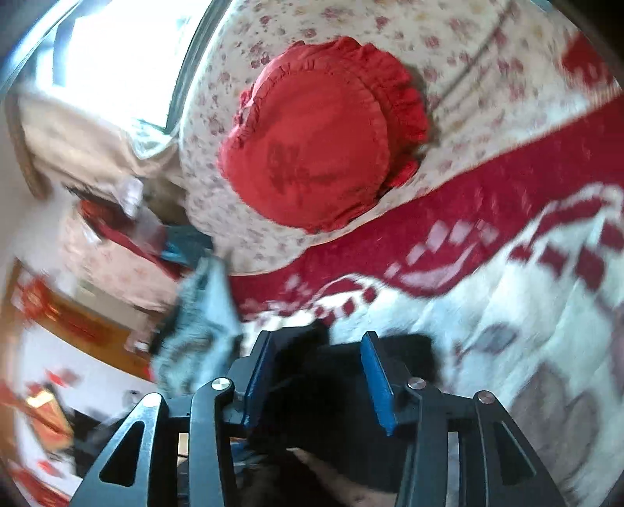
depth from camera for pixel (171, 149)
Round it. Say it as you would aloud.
Seventy-one centimetres
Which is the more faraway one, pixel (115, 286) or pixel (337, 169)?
Pixel (115, 286)
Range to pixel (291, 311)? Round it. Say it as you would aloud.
Thirty-eight centimetres
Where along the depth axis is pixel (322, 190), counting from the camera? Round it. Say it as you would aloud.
Thirty-nine centimetres
